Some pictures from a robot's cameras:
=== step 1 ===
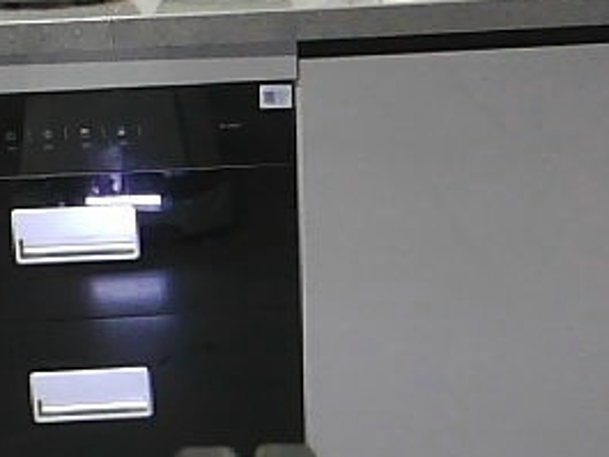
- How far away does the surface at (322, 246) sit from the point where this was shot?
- 151 centimetres
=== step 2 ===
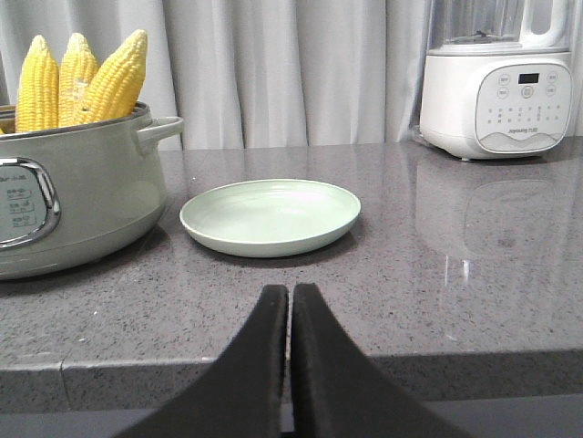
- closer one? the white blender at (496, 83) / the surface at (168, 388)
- the surface at (168, 388)
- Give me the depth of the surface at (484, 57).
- 67 centimetres
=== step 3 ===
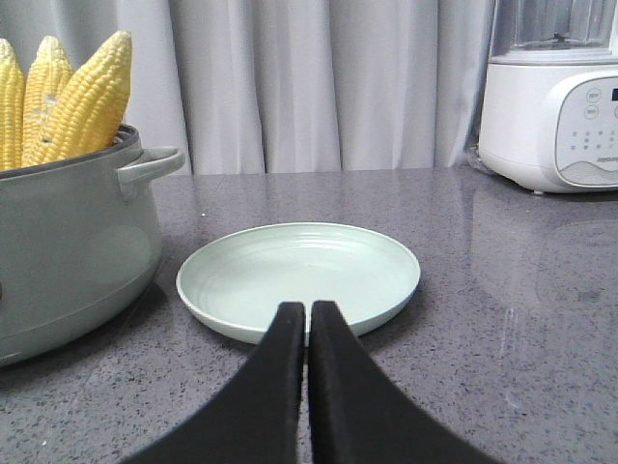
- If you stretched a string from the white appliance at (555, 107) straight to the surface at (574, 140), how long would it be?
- 5 centimetres
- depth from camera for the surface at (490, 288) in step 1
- 155 centimetres
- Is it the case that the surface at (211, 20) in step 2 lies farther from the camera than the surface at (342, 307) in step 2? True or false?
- true
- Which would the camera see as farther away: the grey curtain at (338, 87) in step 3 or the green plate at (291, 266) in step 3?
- the grey curtain
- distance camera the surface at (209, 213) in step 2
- 52 centimetres
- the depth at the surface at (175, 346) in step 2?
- 32 centimetres
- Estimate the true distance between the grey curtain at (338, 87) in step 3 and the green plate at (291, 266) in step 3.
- 42 centimetres
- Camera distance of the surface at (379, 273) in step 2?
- 41 centimetres
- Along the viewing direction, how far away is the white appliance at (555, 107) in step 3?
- 57 centimetres
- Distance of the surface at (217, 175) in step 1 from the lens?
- 147 centimetres
